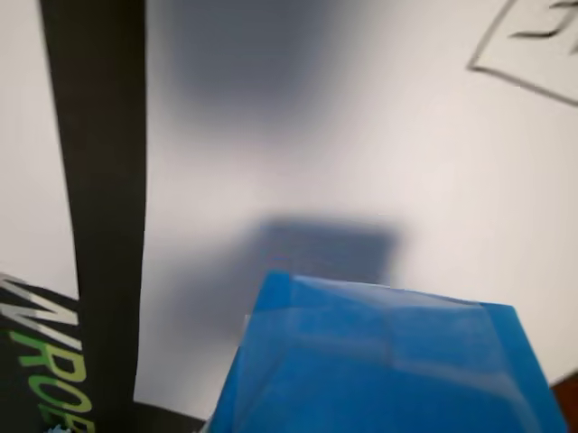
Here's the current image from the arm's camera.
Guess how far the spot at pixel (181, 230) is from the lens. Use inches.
5.0
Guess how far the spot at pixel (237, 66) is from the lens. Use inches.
3.8
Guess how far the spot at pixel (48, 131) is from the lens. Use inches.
4.3
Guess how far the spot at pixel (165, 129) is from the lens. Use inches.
4.2
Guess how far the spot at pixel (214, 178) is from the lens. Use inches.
4.6
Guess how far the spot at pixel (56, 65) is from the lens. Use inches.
3.9
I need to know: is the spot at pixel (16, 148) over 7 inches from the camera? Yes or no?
No.
